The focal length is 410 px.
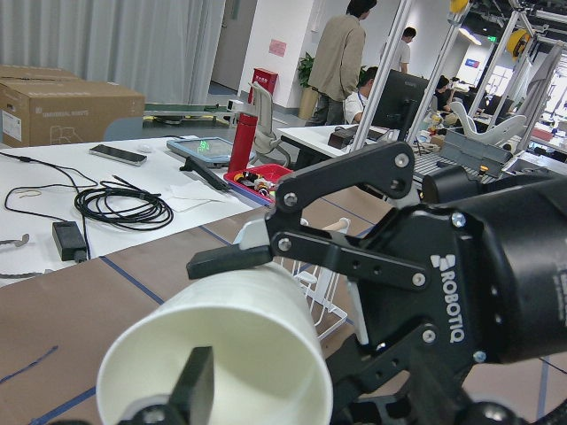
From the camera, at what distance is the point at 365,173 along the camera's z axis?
0.560ft

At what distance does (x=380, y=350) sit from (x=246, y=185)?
117.4 cm

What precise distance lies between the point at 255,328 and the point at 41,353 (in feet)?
1.526

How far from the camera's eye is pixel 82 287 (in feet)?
2.110

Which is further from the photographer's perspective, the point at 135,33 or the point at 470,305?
the point at 135,33

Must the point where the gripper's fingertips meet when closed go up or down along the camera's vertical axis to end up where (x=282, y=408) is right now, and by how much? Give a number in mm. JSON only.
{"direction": "down", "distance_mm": 23}

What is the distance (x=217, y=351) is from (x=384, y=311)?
76 mm

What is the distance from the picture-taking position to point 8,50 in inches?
119.94

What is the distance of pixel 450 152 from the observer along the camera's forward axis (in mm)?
2380

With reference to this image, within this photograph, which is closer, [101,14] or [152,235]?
[152,235]

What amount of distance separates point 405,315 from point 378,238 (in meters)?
0.036

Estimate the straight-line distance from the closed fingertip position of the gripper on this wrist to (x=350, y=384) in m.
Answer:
0.033

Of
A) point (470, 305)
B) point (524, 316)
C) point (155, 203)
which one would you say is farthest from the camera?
point (155, 203)

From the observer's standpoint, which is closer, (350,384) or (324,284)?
(350,384)

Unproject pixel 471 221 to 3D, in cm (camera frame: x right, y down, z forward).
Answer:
(7.8, 0.3, 17.2)

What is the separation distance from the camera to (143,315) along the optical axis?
24.56 inches

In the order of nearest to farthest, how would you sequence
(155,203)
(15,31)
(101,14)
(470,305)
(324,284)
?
(470,305)
(324,284)
(155,203)
(15,31)
(101,14)

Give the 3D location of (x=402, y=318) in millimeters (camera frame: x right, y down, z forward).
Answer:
(51, 46, 181)

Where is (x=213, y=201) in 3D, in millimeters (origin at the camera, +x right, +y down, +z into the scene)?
(-216, -38, 1222)

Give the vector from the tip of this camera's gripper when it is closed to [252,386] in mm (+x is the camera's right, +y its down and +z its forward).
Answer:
(-27, 18, 20)

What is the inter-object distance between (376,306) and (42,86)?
3.179m

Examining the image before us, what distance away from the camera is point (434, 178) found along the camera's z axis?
0.262 metres

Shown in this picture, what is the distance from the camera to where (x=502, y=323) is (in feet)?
0.533

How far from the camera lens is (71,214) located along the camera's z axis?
96.0 centimetres

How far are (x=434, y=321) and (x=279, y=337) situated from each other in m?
0.068

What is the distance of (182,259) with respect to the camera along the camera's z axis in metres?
0.782

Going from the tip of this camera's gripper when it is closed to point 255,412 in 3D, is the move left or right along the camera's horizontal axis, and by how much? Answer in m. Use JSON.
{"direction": "left", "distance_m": 0.025}
